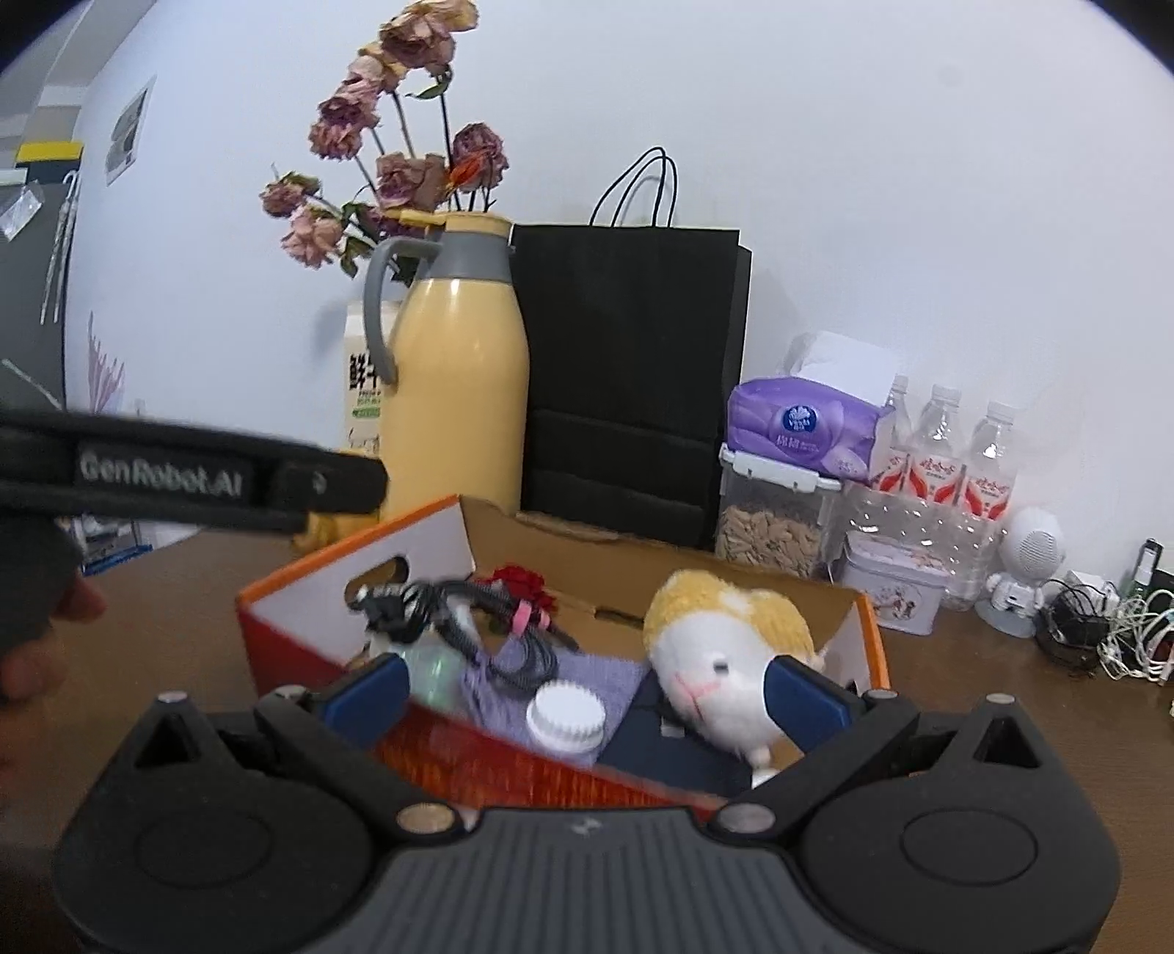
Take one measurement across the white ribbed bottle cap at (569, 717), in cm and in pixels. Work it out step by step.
True size ≈ 3.8 cm
Edge pixels: (527, 710), (604, 723)
Size in the image = √((604 − 527)² + (723 − 710)²) = 78 px
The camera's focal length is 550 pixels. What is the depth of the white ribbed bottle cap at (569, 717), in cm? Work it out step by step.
Depth = focal length × true size / size in the image = 550 × 3.8 / 78 = 26.8 cm
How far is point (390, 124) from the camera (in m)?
0.623
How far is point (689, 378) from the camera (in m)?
0.478
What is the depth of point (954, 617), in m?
0.472
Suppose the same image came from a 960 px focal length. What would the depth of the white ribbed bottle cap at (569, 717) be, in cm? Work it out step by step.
Depth = focal length × true size / size in the image = 960 × 3.8 / 78 = 46.8 cm
